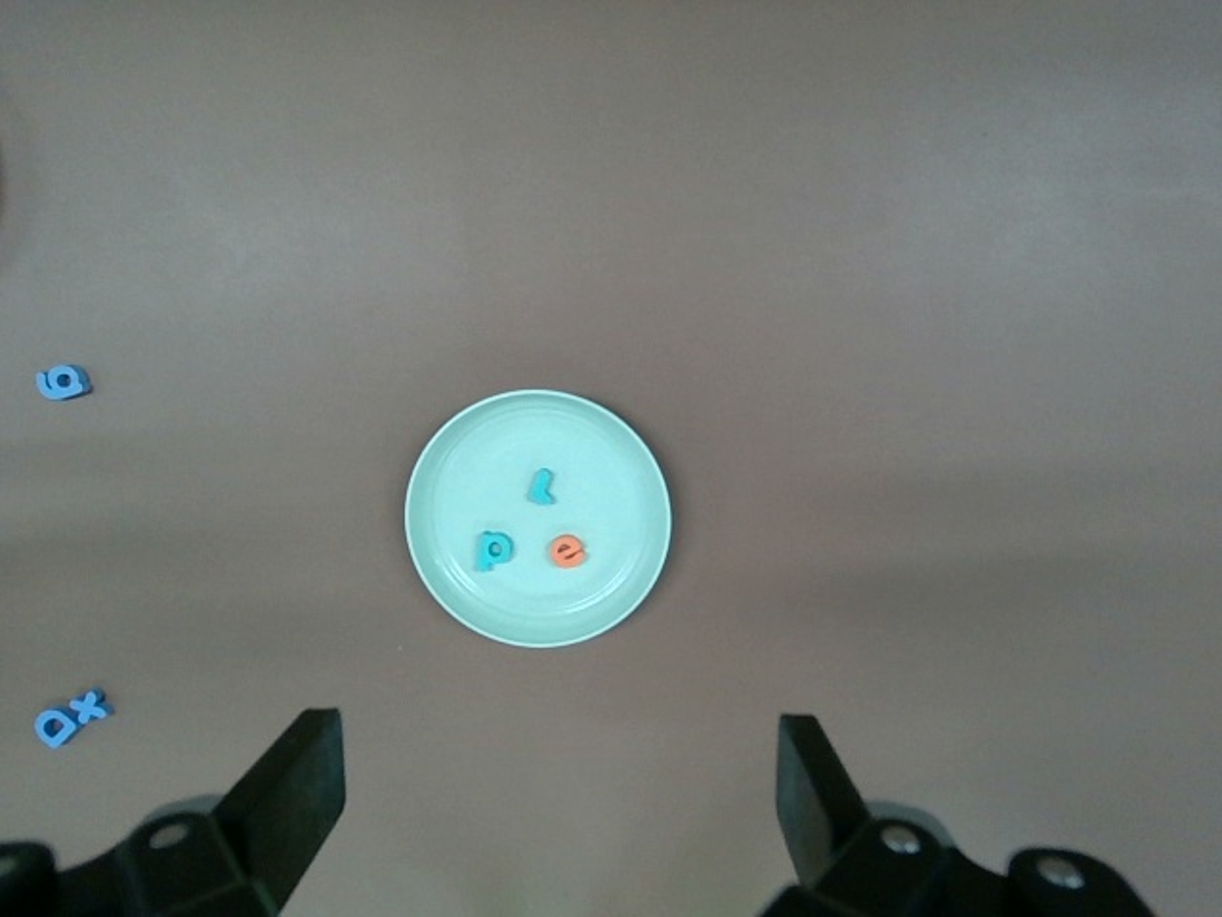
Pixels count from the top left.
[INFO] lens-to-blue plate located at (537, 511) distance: 572 millimetres
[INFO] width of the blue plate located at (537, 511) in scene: 200 millimetres
